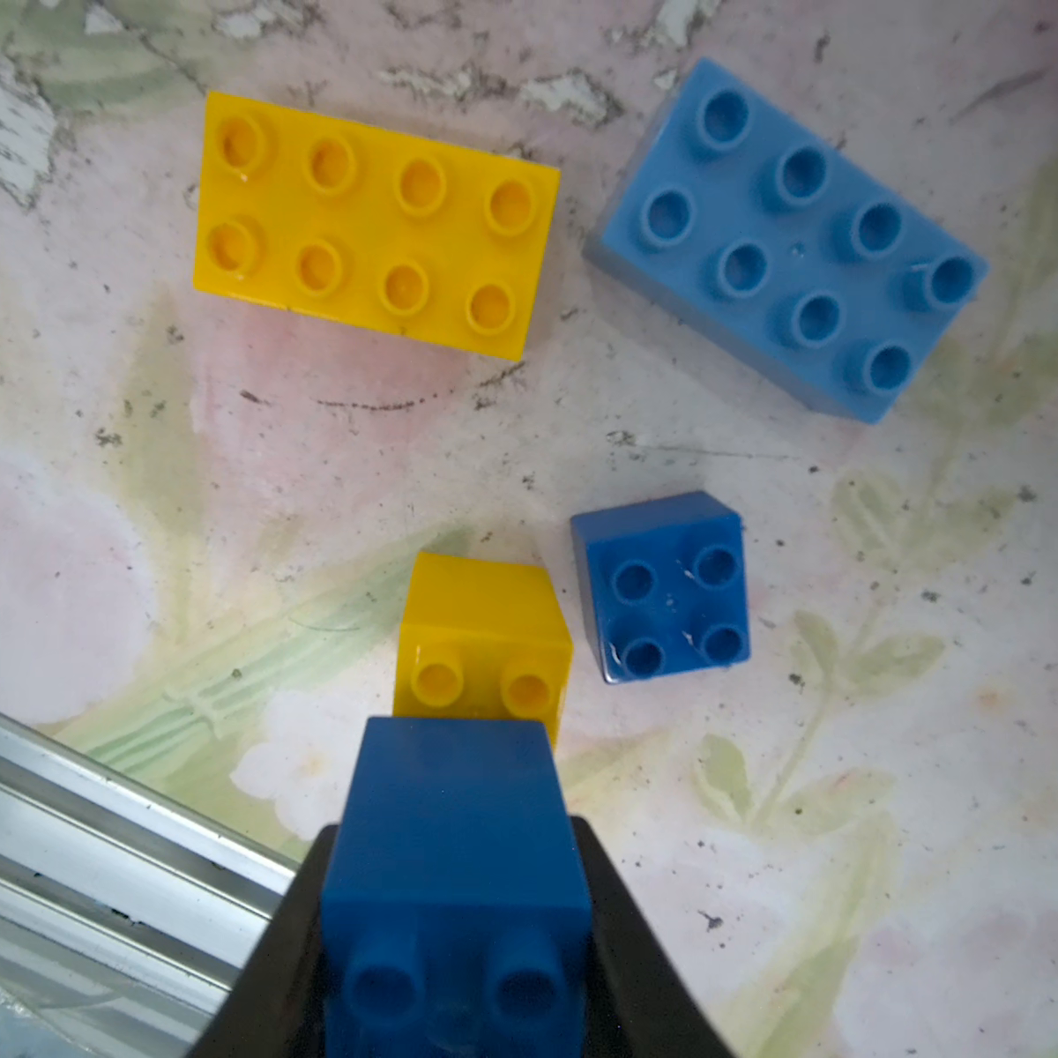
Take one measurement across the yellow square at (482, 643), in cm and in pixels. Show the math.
Actual span: about 3.2 cm
Opposite edges: (401, 629), (571, 660)
Apparent span = sqrt((571 - 401)^2 + (660 - 629)^2) = 173 px
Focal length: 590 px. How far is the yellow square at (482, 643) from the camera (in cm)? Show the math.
Depth = focal length * actual span / apparent span = 590 * 3.2 / 173 = 10.9 cm
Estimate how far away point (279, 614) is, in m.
0.15
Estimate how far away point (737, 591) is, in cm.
12.4
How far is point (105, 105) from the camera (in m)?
0.12
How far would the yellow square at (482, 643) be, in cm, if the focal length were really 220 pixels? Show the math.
Depth = focal length * actual span / apparent span = 220 * 3.2 / 173 = 4.1 cm
